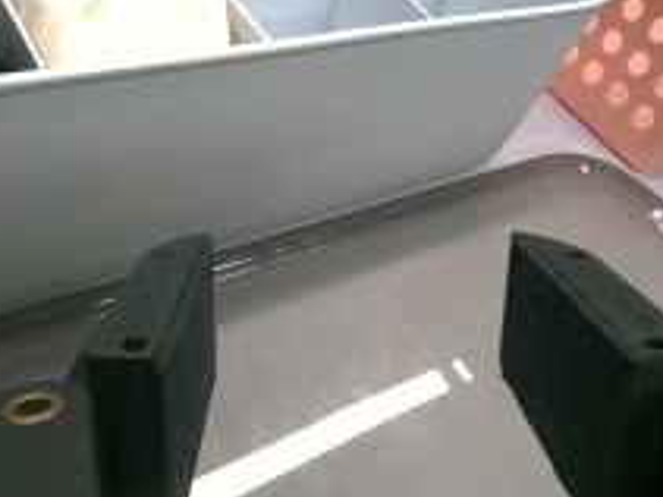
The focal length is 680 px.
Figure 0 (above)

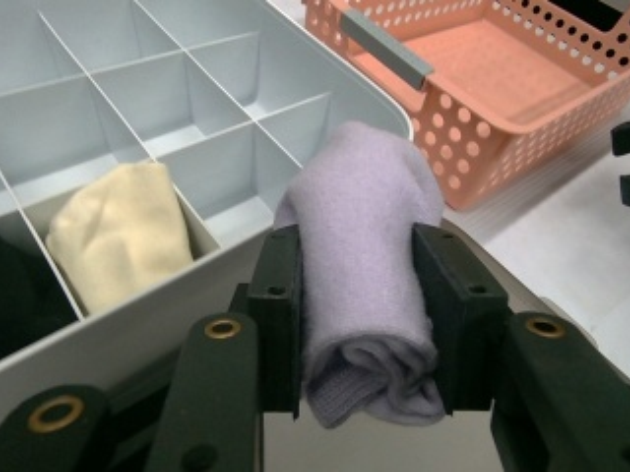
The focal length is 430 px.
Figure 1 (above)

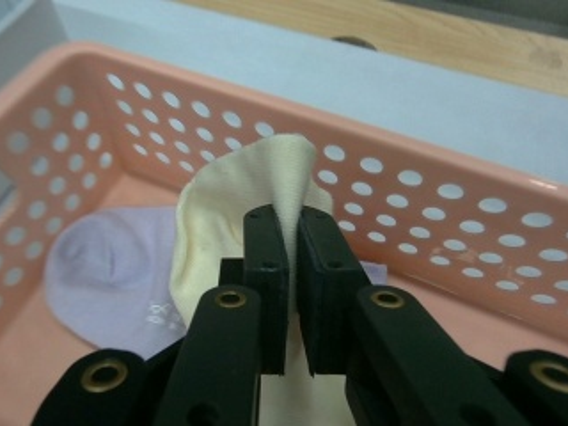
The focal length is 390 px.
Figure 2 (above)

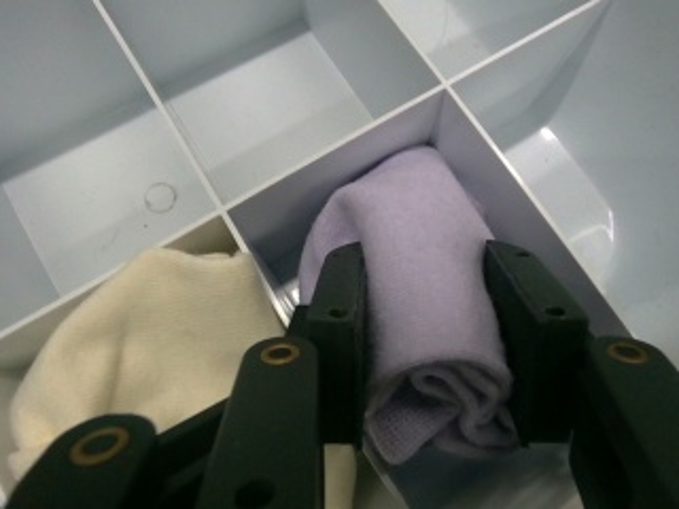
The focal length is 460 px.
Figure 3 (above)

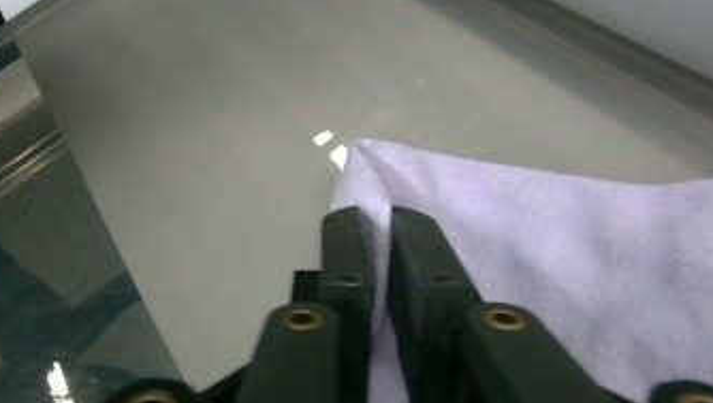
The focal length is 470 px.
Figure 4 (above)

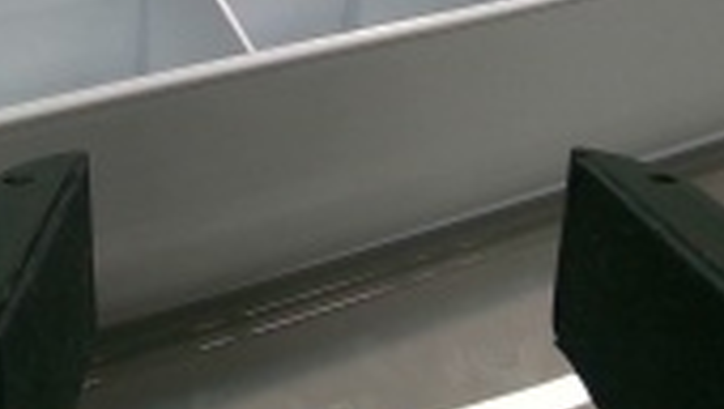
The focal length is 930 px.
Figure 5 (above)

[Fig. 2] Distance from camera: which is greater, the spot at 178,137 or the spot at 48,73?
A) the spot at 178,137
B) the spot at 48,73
A
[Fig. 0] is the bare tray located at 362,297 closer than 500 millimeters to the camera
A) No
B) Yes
B
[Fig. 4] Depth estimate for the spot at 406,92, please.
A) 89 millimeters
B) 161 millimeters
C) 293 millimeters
B
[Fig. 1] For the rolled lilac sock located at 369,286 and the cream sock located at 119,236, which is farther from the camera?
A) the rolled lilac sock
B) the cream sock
B
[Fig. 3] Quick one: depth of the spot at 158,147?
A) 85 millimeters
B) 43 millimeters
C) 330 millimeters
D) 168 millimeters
D
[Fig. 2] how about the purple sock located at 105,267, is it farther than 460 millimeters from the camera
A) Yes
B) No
B
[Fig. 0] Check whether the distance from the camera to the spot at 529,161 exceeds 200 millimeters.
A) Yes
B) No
A
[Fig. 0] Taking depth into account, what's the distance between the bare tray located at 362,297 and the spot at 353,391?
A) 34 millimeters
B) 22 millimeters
A
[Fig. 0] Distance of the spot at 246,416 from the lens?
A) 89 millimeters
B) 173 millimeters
B
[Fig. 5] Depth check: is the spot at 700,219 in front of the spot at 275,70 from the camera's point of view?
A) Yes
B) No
A
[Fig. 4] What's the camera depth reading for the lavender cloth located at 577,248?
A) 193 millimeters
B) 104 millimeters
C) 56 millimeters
B
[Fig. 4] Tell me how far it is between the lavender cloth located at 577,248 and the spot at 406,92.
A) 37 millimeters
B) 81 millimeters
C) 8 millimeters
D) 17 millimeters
B
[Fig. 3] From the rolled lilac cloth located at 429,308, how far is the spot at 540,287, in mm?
19 millimeters
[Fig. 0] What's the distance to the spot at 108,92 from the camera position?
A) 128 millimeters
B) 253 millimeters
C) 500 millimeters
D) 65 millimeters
A
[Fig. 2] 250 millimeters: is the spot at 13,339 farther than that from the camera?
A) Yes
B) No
B
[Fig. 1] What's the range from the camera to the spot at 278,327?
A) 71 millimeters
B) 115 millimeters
A
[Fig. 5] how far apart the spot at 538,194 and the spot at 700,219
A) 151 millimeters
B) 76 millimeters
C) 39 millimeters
A
